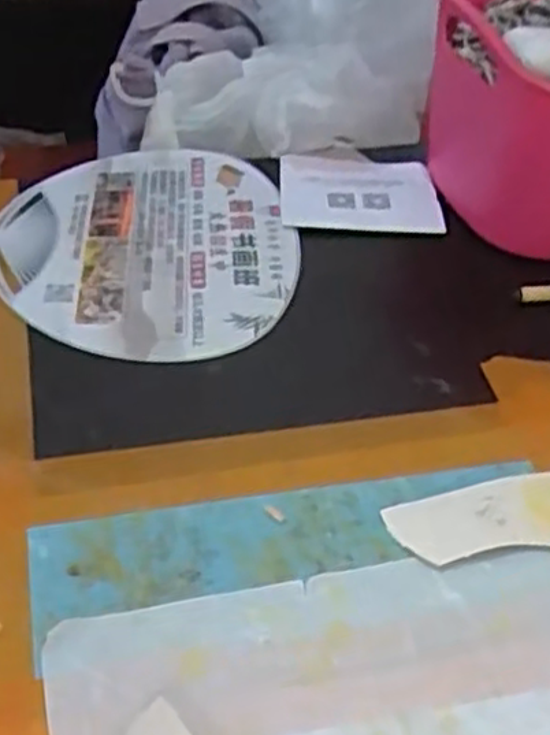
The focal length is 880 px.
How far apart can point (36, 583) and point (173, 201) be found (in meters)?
0.318

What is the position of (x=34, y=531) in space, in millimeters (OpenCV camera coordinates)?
(-112, 76, 399)

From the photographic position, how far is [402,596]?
38.6 cm

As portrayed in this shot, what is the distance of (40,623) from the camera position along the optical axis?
0.361 meters

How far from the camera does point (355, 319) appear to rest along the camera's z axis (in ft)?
1.729

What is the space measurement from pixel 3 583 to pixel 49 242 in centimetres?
27.1

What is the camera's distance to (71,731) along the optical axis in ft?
1.080

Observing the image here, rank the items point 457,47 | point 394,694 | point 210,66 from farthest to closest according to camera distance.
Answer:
point 210,66, point 457,47, point 394,694

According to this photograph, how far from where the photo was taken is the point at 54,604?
0.371m

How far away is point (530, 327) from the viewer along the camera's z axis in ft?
1.758

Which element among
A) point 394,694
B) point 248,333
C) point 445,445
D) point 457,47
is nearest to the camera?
point 394,694

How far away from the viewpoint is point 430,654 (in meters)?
0.364

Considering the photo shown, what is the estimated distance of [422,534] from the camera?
1.346 feet

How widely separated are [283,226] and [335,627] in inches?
12.04

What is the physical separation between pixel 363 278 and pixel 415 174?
0.464ft

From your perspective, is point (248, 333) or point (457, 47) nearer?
point (248, 333)

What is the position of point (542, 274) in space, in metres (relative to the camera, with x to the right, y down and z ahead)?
(0.167, -0.058, 0.568)

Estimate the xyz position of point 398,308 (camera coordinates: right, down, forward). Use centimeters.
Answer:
(7.4, -3.5, 53.8)

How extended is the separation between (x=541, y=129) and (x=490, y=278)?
3.61 inches

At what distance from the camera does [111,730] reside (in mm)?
329

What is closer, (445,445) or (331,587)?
(331,587)

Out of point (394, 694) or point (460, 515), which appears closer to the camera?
point (394, 694)
